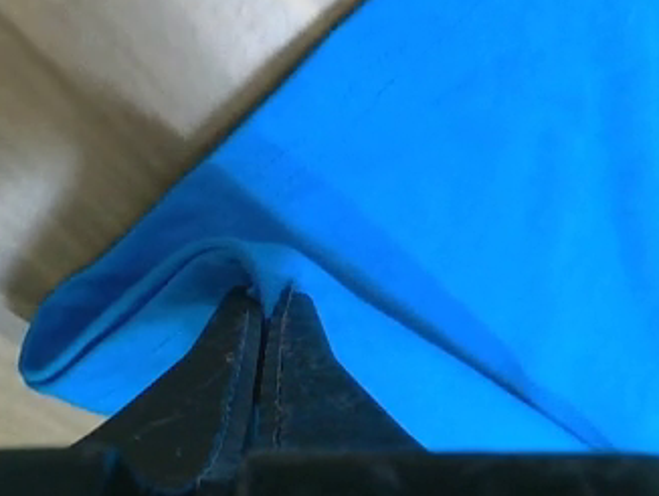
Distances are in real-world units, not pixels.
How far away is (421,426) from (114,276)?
0.116 m

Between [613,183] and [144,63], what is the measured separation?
0.139 metres

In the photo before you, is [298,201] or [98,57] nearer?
[98,57]

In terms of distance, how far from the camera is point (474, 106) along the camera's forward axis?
0.191 m

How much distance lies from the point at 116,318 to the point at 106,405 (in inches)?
1.04

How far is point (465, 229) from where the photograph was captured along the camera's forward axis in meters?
0.212

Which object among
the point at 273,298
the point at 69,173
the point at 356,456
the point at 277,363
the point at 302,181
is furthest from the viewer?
the point at 302,181

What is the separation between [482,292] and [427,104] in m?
0.066

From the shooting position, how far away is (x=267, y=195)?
0.181 m

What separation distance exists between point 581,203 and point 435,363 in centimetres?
6.2

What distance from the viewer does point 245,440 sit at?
8.5cm

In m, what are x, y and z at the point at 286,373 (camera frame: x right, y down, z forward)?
(-0.006, 0.016, 0.101)

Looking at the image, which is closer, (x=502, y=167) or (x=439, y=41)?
(x=439, y=41)

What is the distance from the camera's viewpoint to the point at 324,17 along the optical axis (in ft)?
0.539

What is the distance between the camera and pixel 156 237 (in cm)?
17.2

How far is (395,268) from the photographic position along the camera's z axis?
0.209 meters

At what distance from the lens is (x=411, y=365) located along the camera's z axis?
0.231 m

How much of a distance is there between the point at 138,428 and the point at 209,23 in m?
0.095

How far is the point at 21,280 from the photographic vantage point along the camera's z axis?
0.167m

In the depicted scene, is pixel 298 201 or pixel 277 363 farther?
pixel 298 201

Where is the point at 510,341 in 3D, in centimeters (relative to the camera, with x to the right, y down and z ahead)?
(5.5, 2.8, 24.4)

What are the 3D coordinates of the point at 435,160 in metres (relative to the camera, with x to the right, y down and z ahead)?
(0.026, -0.022, 0.196)

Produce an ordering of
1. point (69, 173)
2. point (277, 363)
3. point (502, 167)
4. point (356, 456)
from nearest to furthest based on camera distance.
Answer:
point (356, 456)
point (277, 363)
point (69, 173)
point (502, 167)
